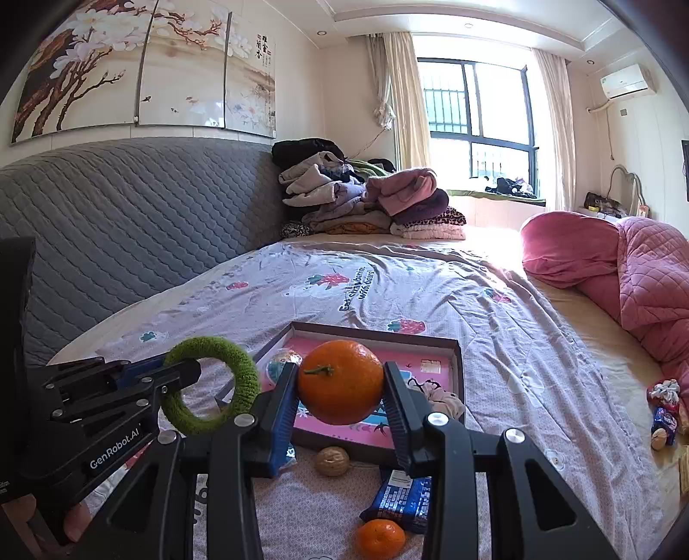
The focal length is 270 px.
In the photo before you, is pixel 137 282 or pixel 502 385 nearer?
pixel 502 385

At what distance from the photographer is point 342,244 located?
0.999m

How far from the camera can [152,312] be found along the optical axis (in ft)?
1.884

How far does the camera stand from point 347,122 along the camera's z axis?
7.836ft

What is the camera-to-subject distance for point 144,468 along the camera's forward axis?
4.8 centimetres

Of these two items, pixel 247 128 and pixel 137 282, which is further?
pixel 247 128

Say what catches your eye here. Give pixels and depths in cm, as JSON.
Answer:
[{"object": "box", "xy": [457, 366], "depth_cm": 35.8}, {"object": "orange", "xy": [340, 381], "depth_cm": 10.1}]

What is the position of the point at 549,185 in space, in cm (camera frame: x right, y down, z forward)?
(220.8, -123.2, 195.4)

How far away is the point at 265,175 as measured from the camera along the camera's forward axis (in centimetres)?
130.3

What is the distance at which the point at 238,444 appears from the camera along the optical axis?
0.214 feet

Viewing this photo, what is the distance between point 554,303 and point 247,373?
2.384 ft

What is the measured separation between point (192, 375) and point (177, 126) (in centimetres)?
134.0

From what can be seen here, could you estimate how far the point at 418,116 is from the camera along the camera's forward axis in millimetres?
2066

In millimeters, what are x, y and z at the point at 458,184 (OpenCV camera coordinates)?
(1344, -1342, 2615)

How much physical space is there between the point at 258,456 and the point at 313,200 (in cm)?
136.4

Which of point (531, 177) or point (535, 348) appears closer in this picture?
point (535, 348)

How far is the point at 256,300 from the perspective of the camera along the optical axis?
2.076ft

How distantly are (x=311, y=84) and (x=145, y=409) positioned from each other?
3012 mm
